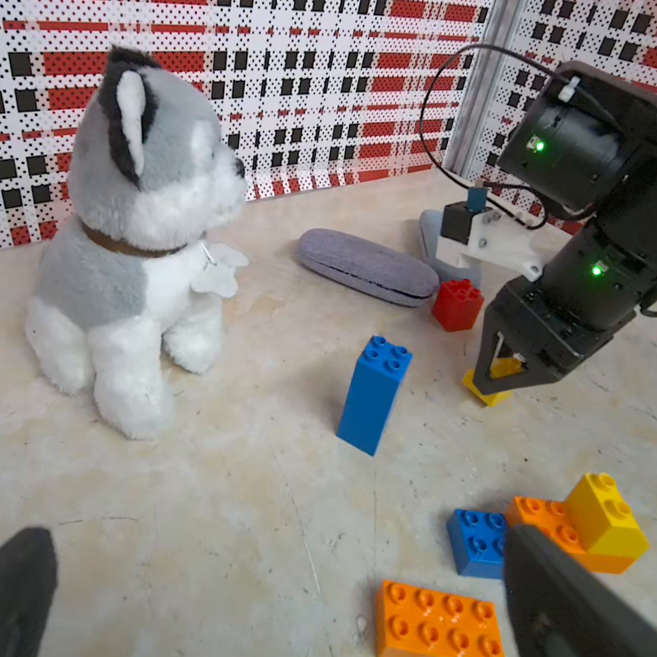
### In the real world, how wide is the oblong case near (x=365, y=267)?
around 53 mm

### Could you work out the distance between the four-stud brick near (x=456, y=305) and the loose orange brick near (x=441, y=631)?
around 283 mm

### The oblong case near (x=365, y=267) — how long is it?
around 157 mm

